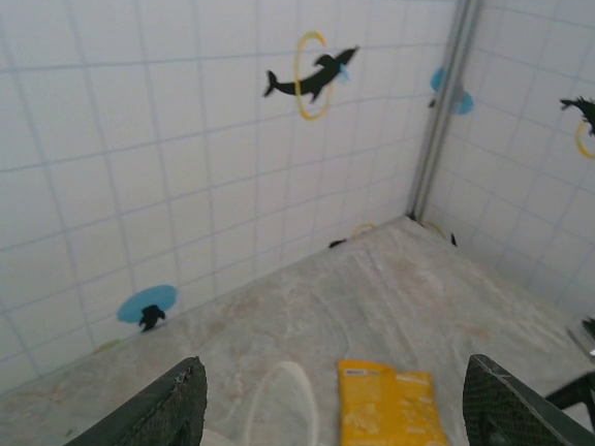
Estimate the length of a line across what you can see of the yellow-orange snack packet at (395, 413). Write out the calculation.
Real size ≈ 12.5 cm
Edges: (341, 413), (437, 413)
Apparent size = 437 - 341 = 96 px
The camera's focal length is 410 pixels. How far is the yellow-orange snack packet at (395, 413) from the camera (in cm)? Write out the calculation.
Depth = focal length * real size / apparent size = 410 * 12.5 / 96 = 53.4 cm
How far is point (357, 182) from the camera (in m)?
0.804
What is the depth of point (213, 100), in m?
0.515
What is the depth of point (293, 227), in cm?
74.4
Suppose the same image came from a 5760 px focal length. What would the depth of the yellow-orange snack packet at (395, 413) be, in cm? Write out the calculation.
Depth = focal length * real size / apparent size = 5760 * 12.5 / 96 = 750.0 cm
